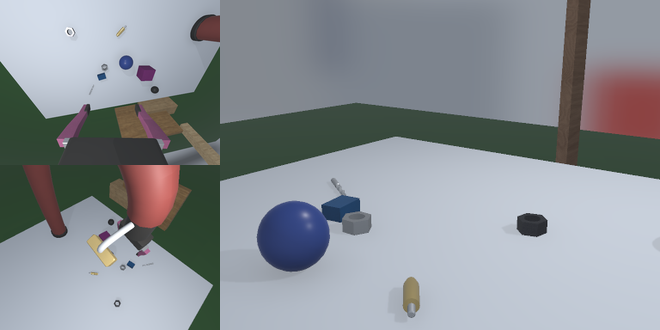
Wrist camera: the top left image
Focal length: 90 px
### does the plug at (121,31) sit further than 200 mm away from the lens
Yes

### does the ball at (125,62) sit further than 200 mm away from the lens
Yes

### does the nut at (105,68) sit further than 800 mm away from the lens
No

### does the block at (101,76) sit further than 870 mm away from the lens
No

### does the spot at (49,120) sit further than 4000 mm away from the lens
No

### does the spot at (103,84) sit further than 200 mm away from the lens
Yes

